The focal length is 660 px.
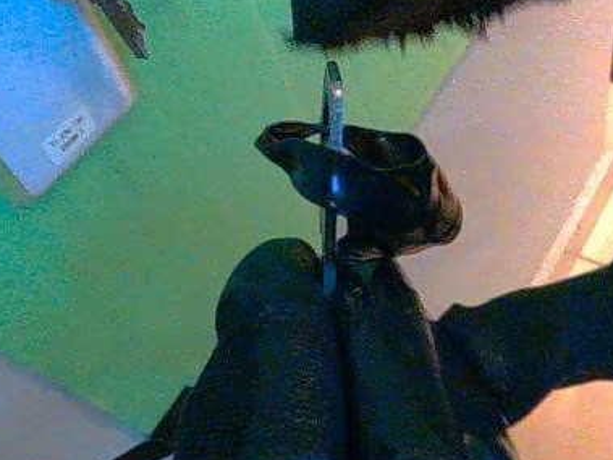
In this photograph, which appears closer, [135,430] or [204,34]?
[204,34]

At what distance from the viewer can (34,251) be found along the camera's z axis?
0.237 meters

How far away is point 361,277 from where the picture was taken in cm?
8.8

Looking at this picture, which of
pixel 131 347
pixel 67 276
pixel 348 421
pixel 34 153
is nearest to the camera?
pixel 348 421

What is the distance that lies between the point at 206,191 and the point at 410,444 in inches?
9.70

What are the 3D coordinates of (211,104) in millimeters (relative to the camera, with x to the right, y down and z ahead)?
(-42, -54, 282)

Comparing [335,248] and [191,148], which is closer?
[335,248]

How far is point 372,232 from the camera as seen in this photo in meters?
0.095

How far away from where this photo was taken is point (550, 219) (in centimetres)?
84.8

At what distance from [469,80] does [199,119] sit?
0.276 meters

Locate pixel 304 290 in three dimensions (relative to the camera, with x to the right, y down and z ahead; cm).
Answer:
(0.0, 0.8, 8.2)

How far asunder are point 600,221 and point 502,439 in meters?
0.955

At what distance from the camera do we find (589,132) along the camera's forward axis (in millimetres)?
839

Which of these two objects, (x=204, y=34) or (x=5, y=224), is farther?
(x=204, y=34)

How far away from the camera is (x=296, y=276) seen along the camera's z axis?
8.5 cm

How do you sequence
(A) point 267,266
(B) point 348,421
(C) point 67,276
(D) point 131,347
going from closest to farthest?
1. (B) point 348,421
2. (A) point 267,266
3. (C) point 67,276
4. (D) point 131,347

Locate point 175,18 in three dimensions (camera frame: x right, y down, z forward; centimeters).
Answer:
(-5.1, -8.1, 25.0)

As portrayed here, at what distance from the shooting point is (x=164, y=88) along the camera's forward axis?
257 mm

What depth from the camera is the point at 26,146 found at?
212 millimetres

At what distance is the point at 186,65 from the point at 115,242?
0.077 m

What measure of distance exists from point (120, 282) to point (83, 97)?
0.290 feet

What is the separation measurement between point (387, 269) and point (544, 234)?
808mm

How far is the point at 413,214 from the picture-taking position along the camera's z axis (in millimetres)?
99
